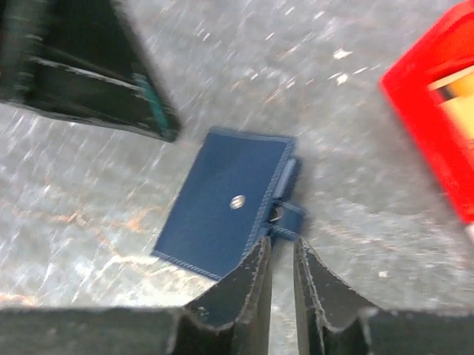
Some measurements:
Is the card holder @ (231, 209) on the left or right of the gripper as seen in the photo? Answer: From what I can see, left.
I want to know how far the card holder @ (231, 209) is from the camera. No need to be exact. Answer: The camera is 24cm from the card holder @ (231, 209).
